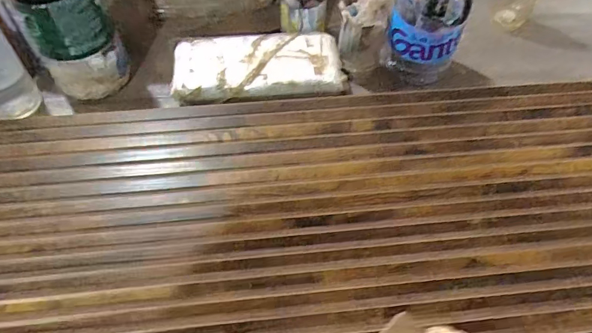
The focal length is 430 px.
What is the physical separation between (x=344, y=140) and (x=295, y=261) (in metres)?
0.167

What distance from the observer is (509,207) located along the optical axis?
1.574ft

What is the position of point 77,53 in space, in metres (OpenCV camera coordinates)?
(-0.286, -0.148, 0.567)

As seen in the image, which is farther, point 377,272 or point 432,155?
point 432,155

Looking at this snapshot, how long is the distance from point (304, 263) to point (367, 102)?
0.775ft

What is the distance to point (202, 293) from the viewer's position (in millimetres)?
408

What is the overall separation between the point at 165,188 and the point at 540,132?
45.9 cm

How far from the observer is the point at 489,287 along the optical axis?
0.418 meters

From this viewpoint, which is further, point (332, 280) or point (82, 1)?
point (82, 1)

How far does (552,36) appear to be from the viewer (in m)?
0.716

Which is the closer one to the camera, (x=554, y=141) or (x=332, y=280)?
(x=332, y=280)

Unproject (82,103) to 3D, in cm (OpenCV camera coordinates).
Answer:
(-31.8, -9.4, 64.4)

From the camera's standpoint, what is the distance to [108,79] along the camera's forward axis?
620 millimetres

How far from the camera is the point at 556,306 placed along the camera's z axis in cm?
41.0

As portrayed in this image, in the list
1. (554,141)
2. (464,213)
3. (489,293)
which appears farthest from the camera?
(554,141)

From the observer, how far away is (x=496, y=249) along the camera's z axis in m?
0.443

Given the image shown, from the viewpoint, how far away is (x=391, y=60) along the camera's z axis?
25.71 inches

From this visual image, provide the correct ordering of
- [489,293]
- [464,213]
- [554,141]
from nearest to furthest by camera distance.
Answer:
[489,293], [464,213], [554,141]

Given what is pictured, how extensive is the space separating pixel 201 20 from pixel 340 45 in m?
0.256

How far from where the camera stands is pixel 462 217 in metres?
0.463

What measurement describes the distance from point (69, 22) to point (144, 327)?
388mm

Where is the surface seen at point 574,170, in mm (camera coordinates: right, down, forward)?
(324, 4, 502)

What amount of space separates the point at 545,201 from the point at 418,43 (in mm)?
256
